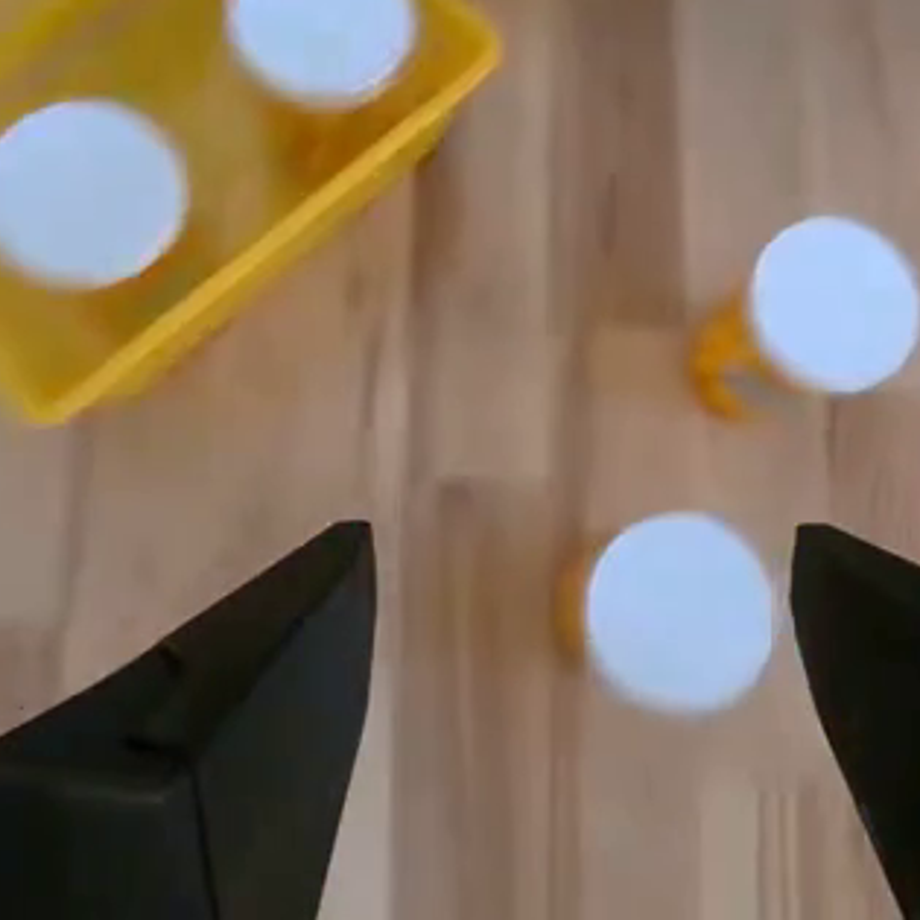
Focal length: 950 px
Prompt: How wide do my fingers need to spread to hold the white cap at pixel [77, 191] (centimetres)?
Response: ~4.5 centimetres

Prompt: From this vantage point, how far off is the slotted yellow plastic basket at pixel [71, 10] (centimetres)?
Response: ~27.7 centimetres

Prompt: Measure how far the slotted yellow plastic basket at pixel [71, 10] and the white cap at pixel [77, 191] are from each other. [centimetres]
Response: ~9.5 centimetres

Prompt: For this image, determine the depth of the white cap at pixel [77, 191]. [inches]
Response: ~8.5 inches

